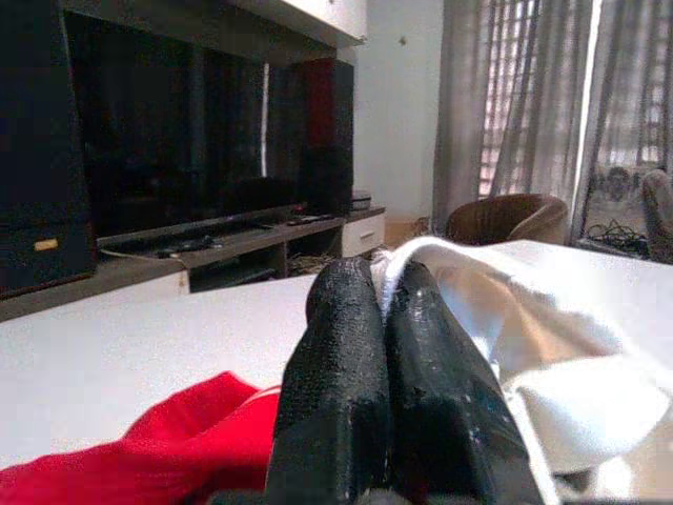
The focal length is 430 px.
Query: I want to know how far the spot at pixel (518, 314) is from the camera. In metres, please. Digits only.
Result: 0.103
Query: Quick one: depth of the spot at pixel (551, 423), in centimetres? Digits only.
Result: 8.9
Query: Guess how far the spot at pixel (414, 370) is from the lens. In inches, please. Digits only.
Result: 2.4
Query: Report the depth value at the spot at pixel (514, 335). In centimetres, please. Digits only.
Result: 10.3
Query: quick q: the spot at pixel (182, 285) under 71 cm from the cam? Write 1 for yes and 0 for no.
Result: 0
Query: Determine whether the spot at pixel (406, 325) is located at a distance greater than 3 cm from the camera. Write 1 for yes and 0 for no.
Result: 1
